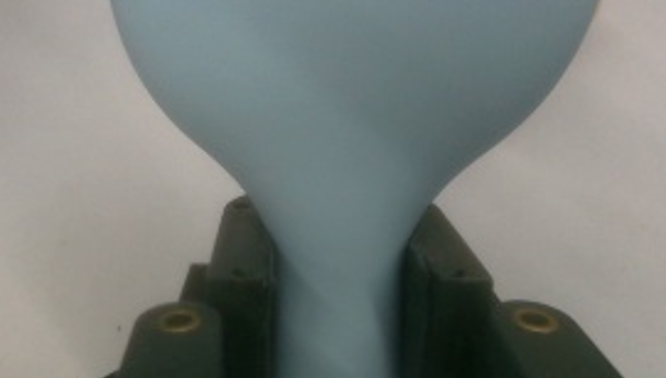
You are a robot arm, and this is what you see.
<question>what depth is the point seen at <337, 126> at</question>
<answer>That's 3 in.</answer>
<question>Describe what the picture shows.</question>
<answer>A smooth, pale blue object, wide at the top and narrow below, sits between two dark gripper jaws over a pale surface.</answer>
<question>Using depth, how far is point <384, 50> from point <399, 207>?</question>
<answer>Estimated: 1 in.</answer>
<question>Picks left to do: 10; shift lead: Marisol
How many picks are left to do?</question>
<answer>There are 10 picks left to do.</answer>
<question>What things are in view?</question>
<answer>Smooth blue object, dark gripper jaws, pale surface</answer>
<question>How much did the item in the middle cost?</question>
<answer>Can't tell from the photo</answer>
